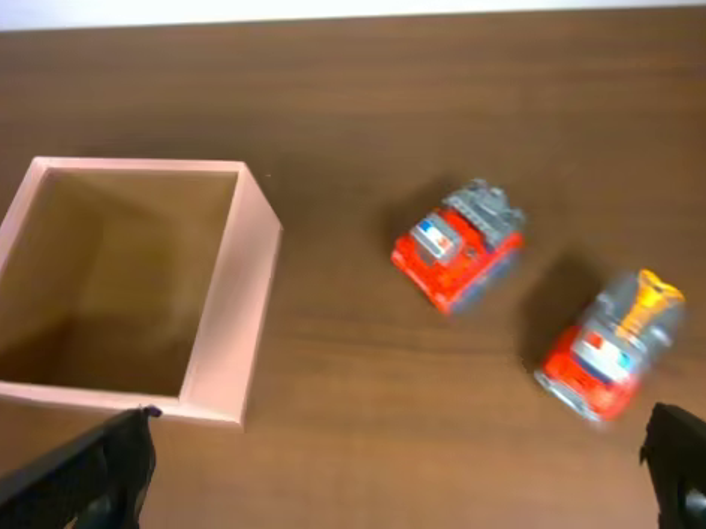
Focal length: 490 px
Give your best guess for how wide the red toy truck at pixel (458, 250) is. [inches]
The red toy truck at pixel (458, 250): about 4.0 inches.
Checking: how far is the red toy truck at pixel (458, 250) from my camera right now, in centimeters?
The red toy truck at pixel (458, 250) sits about 37.0 centimeters away.
